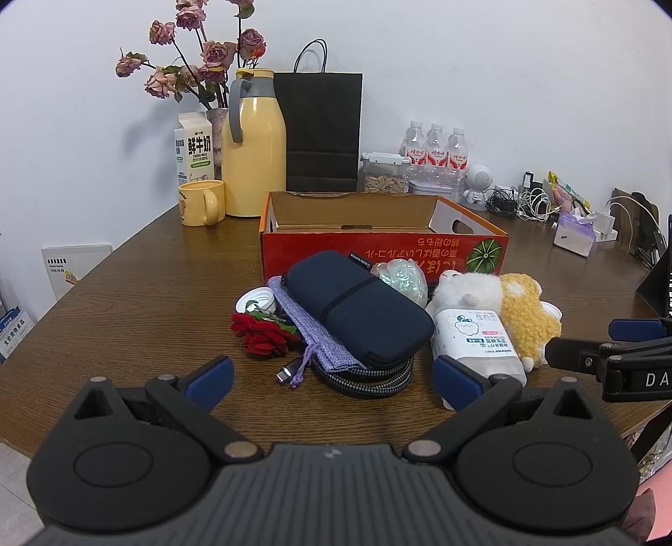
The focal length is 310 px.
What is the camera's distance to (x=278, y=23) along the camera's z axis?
618 millimetres

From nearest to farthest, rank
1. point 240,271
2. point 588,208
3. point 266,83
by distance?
point 240,271 < point 266,83 < point 588,208

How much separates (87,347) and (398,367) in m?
0.303

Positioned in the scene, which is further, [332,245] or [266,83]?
[266,83]

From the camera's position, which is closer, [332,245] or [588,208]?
[332,245]

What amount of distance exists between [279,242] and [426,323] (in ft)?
0.579

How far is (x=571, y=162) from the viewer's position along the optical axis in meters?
0.808

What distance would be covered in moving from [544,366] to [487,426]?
0.253 m

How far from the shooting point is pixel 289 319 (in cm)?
26.6

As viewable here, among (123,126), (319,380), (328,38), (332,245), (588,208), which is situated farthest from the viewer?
(588,208)

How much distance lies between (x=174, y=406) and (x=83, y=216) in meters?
1.151

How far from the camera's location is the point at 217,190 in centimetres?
56.4

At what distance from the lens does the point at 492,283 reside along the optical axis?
276mm

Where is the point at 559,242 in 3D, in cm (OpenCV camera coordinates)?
(52.0, -8.7, 58.5)

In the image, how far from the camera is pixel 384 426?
0.666 ft

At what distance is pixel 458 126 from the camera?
2.533 feet

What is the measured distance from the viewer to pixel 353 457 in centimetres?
5.7

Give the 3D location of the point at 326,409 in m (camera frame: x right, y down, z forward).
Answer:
(-0.006, 0.094, 0.217)

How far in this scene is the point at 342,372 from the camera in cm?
23.1

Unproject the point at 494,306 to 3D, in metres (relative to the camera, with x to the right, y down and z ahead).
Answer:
(0.149, 0.024, 0.263)

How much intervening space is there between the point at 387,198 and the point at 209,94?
0.490m

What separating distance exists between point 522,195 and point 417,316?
80.9 centimetres

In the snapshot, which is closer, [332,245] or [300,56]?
[332,245]
